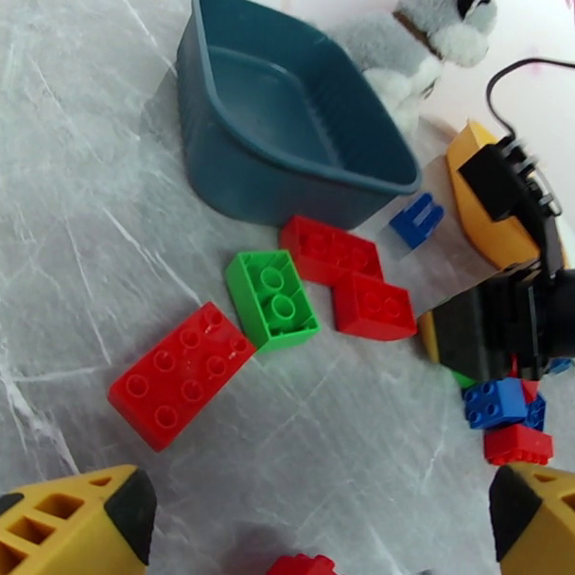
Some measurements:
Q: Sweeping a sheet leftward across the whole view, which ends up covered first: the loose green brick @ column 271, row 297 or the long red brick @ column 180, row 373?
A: the loose green brick
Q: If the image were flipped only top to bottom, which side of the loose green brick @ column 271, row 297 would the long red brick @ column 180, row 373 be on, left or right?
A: left
